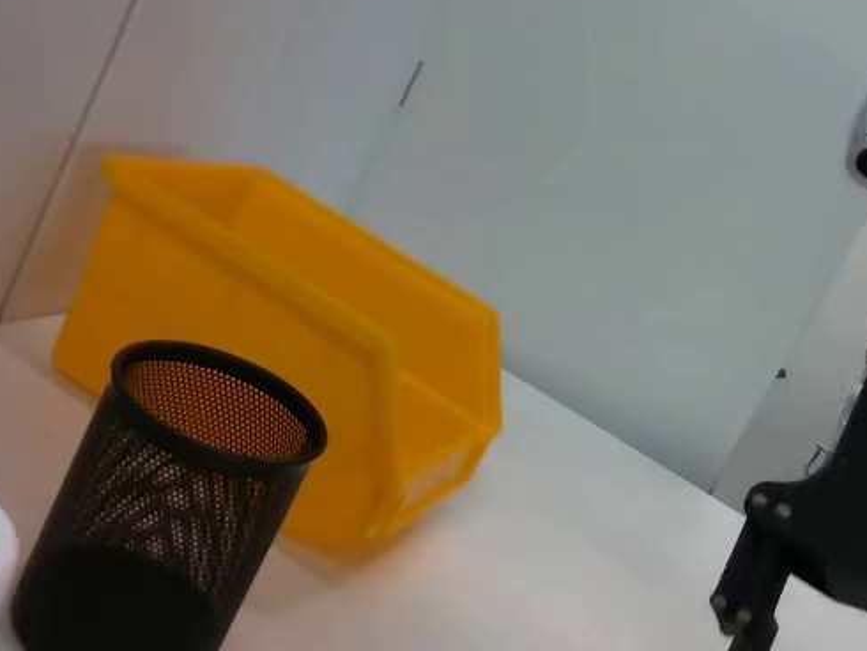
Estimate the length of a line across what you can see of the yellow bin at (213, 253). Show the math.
True size ≈ 23.7 cm
Edges: (94, 239), (471, 471)
Apparent size = √((471 - 94)² + (471 - 239)²) = 443 px
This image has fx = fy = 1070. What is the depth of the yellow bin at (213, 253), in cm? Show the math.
Depth = focal length × true size / apparent size = 1070 × 23.7 / 443 = 57.2 cm
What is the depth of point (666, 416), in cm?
92.2
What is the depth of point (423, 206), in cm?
95.9
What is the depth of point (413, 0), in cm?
86.7
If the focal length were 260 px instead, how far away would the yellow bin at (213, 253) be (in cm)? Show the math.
Depth = focal length × true size / apparent size = 260 × 23.7 / 443 = 13.9 cm
